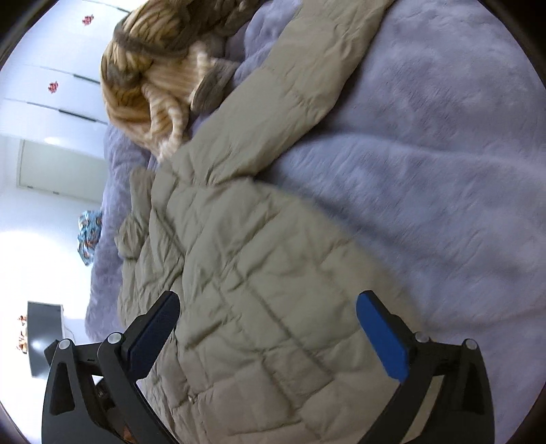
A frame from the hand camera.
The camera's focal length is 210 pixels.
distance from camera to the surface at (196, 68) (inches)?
About 12.1 in

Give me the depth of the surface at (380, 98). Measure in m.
About 0.127 m

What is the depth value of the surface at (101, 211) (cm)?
About 122.6 cm

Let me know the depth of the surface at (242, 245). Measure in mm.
About 200 mm

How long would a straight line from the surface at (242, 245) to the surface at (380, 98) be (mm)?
About 182 mm

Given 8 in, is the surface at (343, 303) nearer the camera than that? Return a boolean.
True

